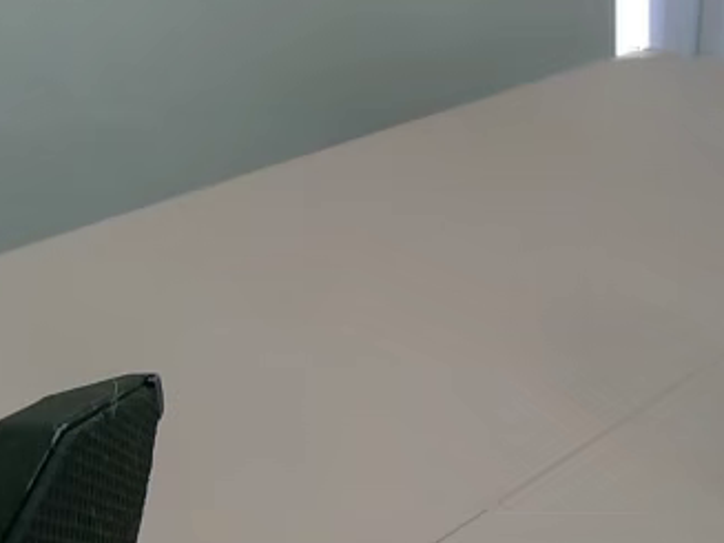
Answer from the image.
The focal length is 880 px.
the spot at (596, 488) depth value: 0.337 m
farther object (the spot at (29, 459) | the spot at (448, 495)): the spot at (448, 495)
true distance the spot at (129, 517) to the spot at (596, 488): 0.279 m
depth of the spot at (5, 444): 0.074 m
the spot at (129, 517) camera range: 0.091 m
